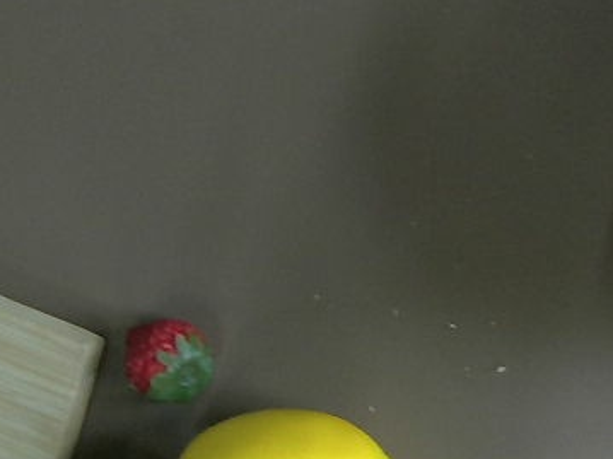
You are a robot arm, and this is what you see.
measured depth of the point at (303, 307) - 12.9 inches.
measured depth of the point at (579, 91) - 11.7 inches.
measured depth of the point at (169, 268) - 13.4 inches.
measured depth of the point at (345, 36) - 12.6 inches.
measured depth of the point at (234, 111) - 13.1 inches.
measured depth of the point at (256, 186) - 13.0 inches.
